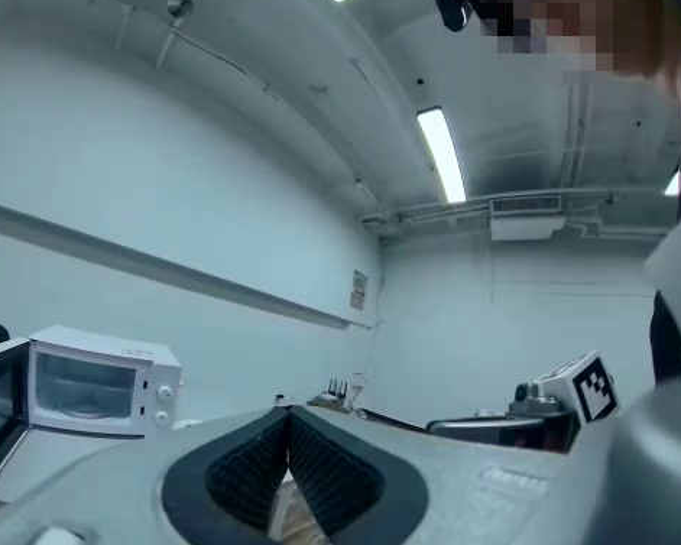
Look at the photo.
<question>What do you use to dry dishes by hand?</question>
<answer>a tea towel</answer>
<question>Are the camera and the microwave @ (101, 383) less than 20 cm apart?</question>
<answer>No</answer>
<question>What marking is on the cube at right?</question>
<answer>a black and white square-grid marker</answer>
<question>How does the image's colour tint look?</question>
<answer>cool and bluish</answer>
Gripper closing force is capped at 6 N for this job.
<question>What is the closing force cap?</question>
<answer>6 N</answer>
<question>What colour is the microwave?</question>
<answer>The microwave is white.</answer>
<question>What distance is point (357, 353) from the camera at?</question>
<answer>328 cm</answer>
